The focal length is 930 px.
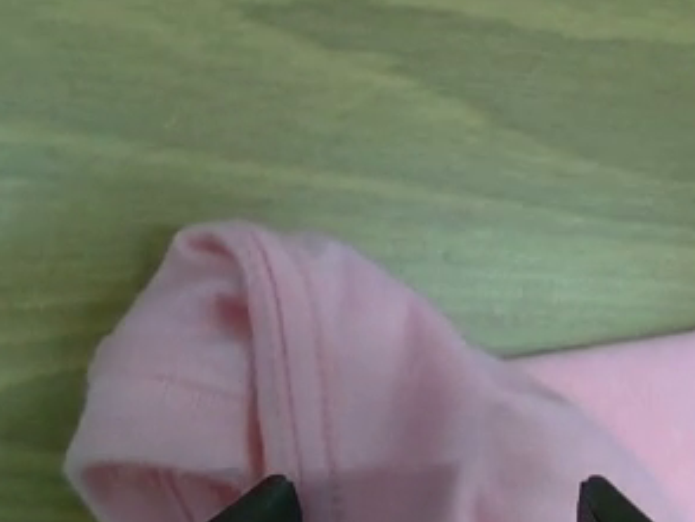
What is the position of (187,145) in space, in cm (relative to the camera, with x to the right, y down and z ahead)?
(-2.8, -2.0, 17.8)

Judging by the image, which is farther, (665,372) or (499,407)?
(665,372)

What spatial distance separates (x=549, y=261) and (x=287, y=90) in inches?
2.56

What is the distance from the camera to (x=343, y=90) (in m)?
0.187

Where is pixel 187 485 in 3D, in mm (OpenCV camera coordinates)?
(-28, 40, 166)

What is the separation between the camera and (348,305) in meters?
0.170

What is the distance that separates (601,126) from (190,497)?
4.60 inches

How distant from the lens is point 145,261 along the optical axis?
17.5 centimetres

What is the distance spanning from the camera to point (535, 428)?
0.583ft

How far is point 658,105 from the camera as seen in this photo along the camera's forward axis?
0.684 feet

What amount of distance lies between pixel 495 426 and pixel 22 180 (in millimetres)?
95

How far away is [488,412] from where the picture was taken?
17.5 cm

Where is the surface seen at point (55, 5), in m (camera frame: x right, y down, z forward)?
(-0.049, -0.043, 0.173)

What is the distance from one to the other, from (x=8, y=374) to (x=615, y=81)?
0.137 meters

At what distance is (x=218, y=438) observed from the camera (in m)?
0.163

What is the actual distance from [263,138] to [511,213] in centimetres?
5.4

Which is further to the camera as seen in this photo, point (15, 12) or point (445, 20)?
point (445, 20)

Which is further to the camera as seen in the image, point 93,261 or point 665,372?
point 665,372

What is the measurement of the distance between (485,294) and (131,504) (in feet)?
0.269

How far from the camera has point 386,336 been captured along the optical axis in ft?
0.564

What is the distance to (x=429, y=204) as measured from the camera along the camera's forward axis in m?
0.192
